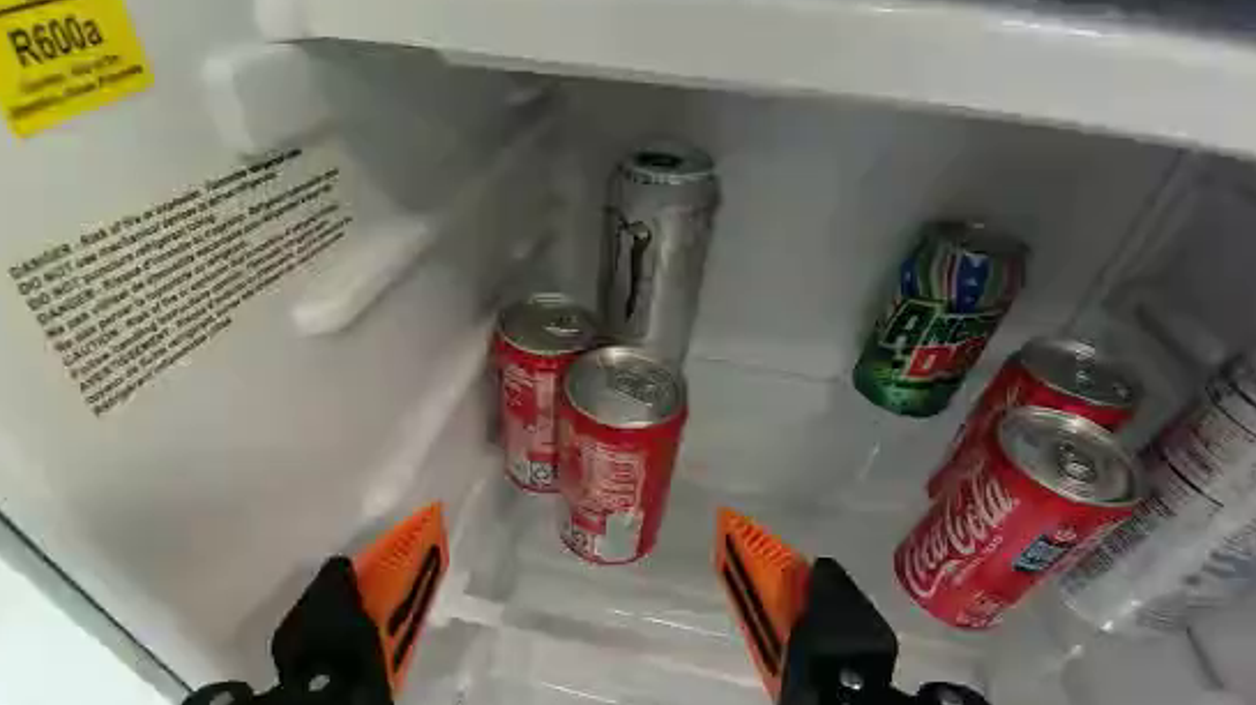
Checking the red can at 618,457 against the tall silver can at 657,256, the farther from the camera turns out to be the tall silver can.
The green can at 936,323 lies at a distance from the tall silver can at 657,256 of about 183 mm.
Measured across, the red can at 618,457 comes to 54 mm.
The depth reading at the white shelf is 104 mm.
